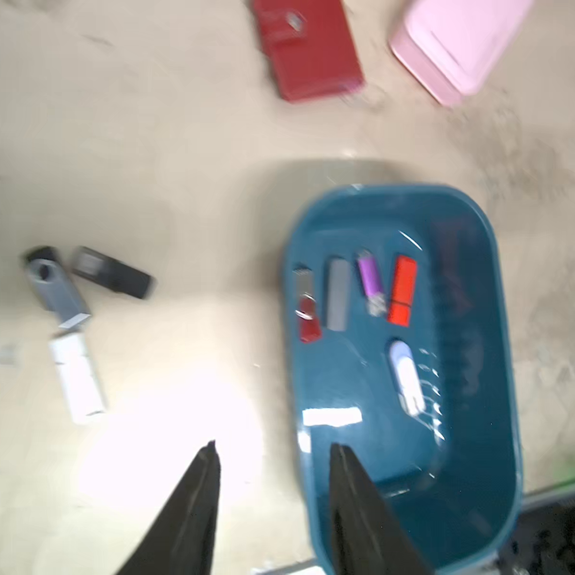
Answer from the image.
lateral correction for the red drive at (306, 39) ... right
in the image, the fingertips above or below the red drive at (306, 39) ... below
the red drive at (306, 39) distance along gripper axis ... 23.6 cm
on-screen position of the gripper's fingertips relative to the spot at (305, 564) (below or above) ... above
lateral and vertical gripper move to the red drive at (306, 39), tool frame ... 1.8 cm to the right, 13.1 cm up
